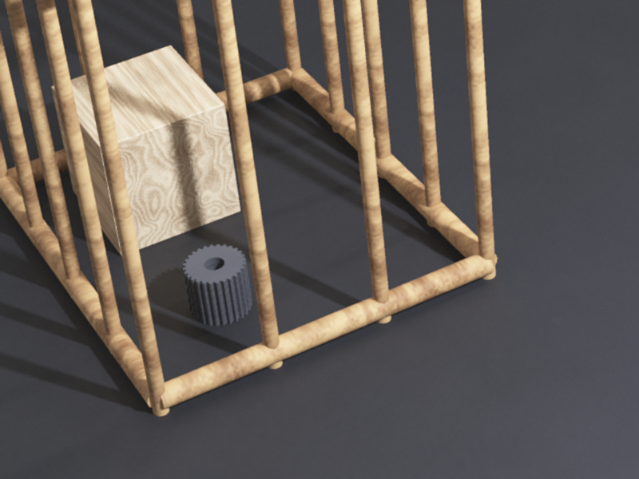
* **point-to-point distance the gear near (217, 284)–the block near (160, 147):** 8 centimetres
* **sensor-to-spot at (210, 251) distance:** 86 centimetres
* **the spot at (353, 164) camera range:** 94 centimetres
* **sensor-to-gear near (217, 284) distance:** 84 centimetres
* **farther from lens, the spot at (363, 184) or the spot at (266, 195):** The spot at (266, 195)
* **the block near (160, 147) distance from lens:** 88 centimetres
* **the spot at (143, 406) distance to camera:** 82 centimetres
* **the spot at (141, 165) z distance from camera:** 88 centimetres
